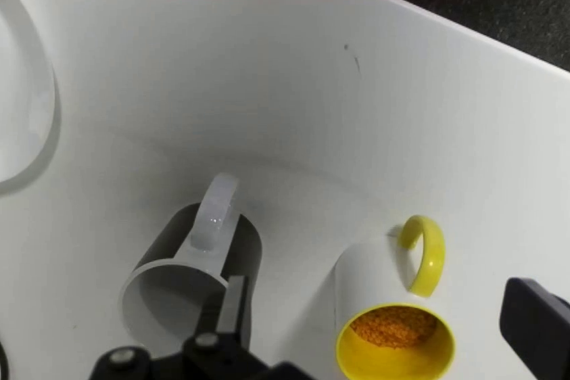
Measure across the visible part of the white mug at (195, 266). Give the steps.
Actual size ≈ 12.2 cm
Endpoints: (128, 329), (247, 219)
Size in the image = √((247 - 128)² + (329 - 219)²) = 162 px
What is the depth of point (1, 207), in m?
0.399
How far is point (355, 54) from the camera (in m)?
0.318
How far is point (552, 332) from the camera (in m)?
0.132
